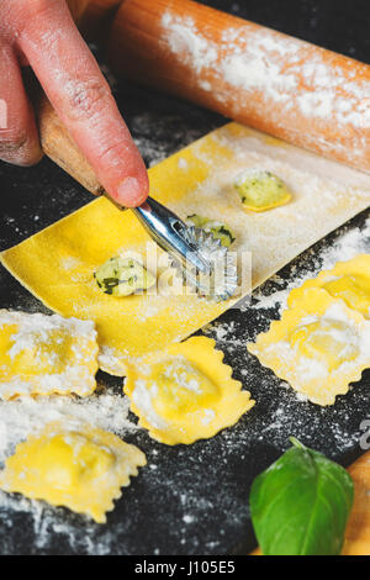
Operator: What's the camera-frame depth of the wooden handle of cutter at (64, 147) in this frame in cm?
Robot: 44.4
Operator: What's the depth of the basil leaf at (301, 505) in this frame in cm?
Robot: 35.9
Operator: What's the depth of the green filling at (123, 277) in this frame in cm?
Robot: 45.3
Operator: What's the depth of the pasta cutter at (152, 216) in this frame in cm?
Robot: 44.4
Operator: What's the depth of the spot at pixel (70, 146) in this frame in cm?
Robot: 44.3
